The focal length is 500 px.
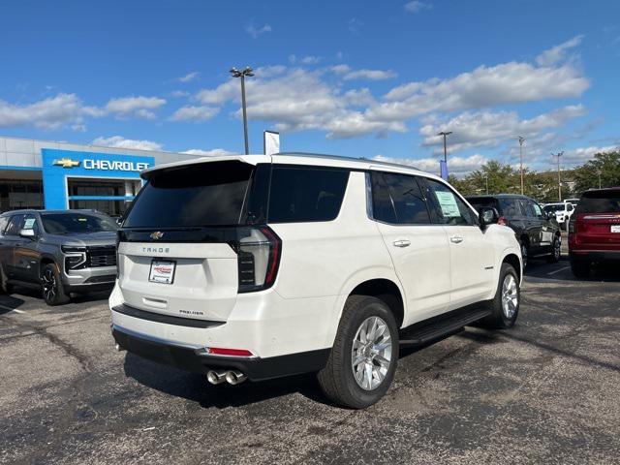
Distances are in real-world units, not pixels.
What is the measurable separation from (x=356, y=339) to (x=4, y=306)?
807 centimetres

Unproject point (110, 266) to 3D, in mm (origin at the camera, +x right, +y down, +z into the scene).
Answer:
(-3472, 600, 8695)

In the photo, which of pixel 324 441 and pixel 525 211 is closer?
pixel 324 441

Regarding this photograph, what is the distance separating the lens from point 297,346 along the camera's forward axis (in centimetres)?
327

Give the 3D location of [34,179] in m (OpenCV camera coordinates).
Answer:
(-22.98, -4.40, 41.56)

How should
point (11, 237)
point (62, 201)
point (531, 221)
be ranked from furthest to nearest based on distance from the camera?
point (62, 201) → point (531, 221) → point (11, 237)

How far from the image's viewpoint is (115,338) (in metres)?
3.97

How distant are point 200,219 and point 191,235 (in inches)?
5.4

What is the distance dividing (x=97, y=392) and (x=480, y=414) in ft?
10.5

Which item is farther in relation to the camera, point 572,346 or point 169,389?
point 572,346

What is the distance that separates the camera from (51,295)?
28.9ft

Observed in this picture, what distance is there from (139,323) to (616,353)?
15.0 feet

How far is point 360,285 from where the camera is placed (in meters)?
3.79

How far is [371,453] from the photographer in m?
3.09

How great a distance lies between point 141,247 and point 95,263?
5.49 m

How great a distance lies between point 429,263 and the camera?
450 cm

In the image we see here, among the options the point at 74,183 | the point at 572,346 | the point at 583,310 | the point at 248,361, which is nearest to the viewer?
the point at 248,361

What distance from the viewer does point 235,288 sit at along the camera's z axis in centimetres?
316

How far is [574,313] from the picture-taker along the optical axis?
6.93 m

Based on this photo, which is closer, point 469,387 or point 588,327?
point 469,387

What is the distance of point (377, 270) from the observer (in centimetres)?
382

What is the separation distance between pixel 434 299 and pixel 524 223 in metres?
8.15

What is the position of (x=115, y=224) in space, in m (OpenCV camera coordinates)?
(-4.02, -0.17, 10.32)
